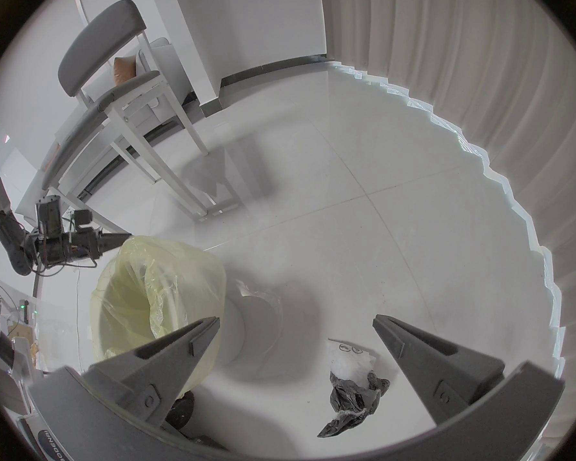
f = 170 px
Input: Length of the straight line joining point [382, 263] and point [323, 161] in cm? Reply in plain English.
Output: The real-world distance between point [382, 263] and point [323, 161] is approximately 38.7 cm.
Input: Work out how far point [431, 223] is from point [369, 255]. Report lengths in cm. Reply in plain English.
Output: The estimated distance from point [369, 255] to point [431, 223] is 22.4 cm.
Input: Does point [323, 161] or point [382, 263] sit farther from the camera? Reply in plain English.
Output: Comparing point [323, 161] with point [382, 263], the object at greater depth is point [323, 161].
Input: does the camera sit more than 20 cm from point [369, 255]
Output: yes
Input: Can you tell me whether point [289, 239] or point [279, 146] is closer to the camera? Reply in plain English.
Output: When point [289, 239] and point [279, 146] are compared by distance to the camera, the closer is point [289, 239].
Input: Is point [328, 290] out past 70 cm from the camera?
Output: no
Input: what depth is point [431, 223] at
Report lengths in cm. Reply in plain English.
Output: Point [431, 223] appears at a camera distance of 38.2 cm.
